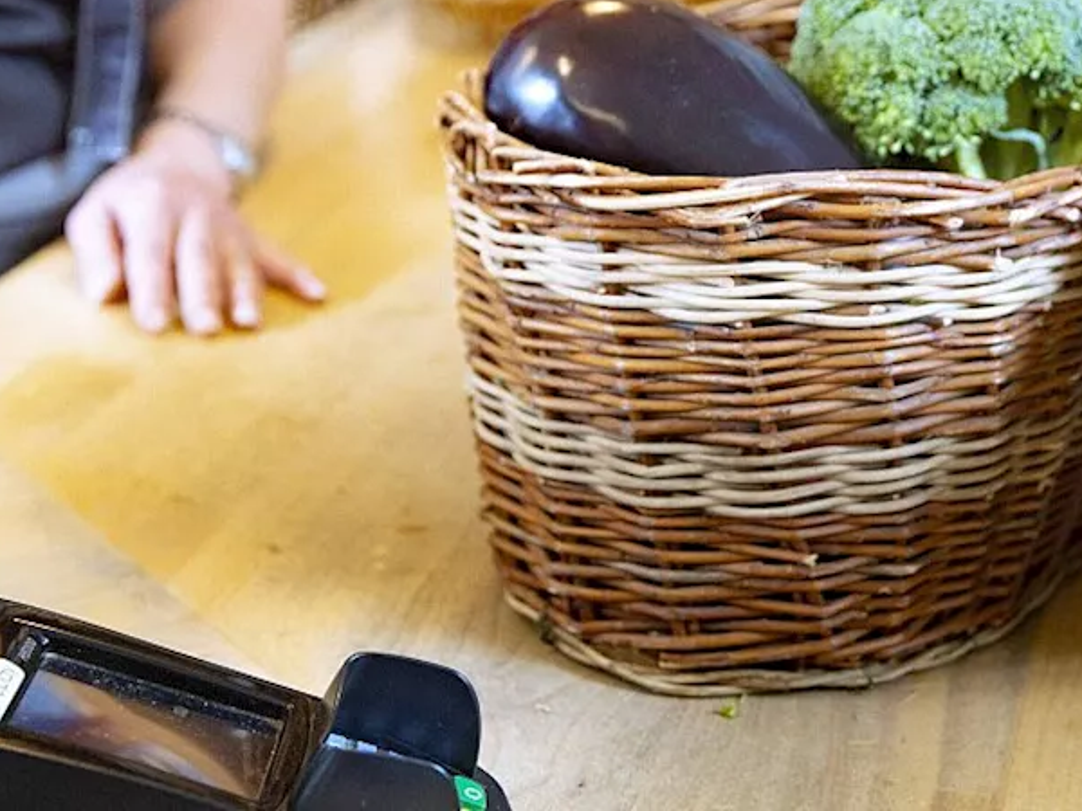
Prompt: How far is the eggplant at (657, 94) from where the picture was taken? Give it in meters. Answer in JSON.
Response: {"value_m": 0.944}

